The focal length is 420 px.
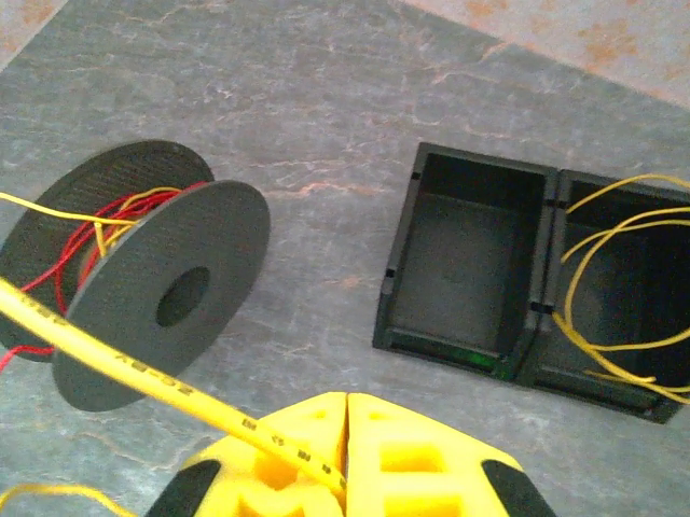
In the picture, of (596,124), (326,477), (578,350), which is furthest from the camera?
(596,124)

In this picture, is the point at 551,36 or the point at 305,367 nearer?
the point at 305,367

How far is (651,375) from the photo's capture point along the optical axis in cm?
34.2

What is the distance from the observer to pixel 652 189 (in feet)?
1.110

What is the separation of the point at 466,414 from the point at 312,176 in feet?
0.927

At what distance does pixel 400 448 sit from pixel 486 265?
0.360 m

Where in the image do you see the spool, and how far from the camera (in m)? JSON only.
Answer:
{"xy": [163, 284], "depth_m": 0.286}

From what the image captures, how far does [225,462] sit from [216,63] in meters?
0.548

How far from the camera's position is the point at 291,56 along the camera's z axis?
51.1cm

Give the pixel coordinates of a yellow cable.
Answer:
(130,361)

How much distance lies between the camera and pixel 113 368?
0.161 feet

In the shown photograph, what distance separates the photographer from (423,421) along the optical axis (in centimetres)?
7.7

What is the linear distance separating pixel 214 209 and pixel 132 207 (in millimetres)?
58

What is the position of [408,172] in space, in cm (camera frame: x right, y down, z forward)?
(6.3, -8.8, 45.0)

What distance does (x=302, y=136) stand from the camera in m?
0.475

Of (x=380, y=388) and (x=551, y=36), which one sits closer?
(x=380, y=388)

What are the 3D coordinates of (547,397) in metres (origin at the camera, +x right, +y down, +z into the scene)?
(0.176, 0.127, 0.371)

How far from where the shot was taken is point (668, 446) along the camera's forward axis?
35.2 cm

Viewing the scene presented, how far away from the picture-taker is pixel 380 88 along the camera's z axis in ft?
1.593
